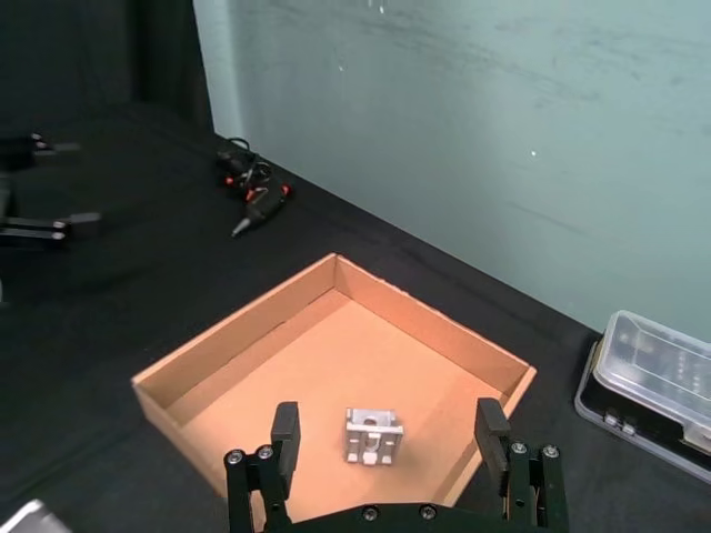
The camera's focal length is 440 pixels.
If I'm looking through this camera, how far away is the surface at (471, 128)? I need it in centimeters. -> 69.9 cm
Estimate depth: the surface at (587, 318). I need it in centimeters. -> 70.5 cm
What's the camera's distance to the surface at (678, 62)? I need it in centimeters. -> 49.7 cm
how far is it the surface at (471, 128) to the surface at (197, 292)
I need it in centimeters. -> 50.8 cm
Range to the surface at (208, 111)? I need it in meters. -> 1.021 m
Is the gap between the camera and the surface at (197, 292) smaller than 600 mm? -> Yes
